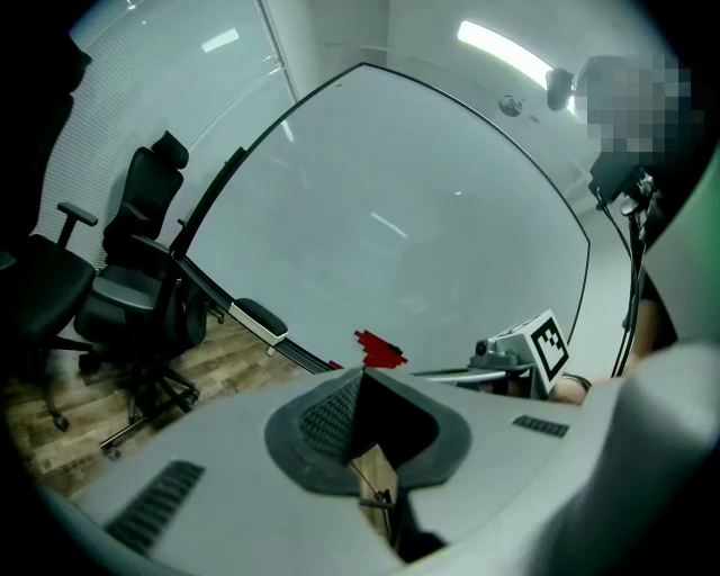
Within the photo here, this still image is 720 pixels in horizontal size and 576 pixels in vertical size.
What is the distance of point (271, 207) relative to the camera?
30.2 cm

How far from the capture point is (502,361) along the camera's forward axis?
0.127 meters

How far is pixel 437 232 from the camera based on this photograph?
315 mm

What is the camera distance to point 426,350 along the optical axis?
311mm

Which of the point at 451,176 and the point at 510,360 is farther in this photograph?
the point at 451,176

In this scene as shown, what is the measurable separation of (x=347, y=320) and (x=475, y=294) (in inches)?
10.62

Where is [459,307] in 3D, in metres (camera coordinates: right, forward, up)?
(0.202, 0.315, -0.039)

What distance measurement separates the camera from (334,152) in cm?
30.8

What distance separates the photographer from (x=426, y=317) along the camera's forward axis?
1.023 ft

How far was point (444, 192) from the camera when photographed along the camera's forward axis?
1.039 ft

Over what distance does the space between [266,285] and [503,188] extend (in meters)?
0.605

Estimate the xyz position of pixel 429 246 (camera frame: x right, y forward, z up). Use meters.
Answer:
(0.136, 0.314, 0.081)

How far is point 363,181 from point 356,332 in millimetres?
297

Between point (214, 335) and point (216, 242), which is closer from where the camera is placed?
point (216, 242)

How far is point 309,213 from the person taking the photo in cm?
30.5

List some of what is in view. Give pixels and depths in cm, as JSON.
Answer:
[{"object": "thin dark ledge", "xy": [302, 352], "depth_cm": 29.8}]

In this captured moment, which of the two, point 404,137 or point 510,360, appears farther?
point 404,137

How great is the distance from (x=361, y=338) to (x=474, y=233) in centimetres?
32.3
